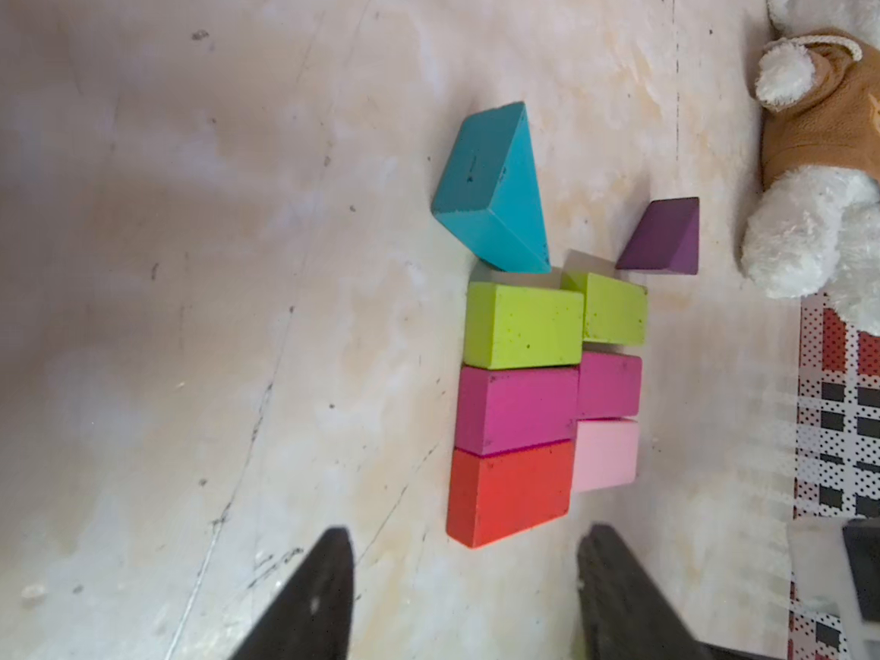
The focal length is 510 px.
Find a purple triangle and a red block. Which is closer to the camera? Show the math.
Purple triangle: pixel (662, 247), depth: about 27.4 cm
Red block: pixel (510, 494), depth: about 19.4 cm
Compare the depths: 19.4 < 27.4
Closer: red block
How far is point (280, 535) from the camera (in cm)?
14.5
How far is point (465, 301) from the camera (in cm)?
19.7
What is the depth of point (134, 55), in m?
0.119
